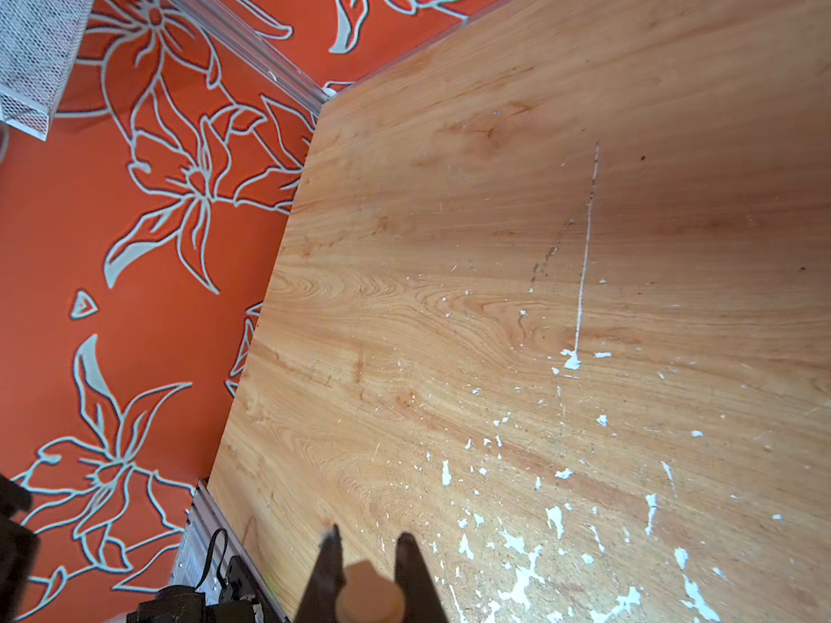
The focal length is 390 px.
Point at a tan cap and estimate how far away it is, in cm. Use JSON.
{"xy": [368, 599], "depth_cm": 6.9}
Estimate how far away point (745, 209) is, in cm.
23.8
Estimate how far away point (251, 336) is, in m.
0.769
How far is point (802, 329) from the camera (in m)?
0.208
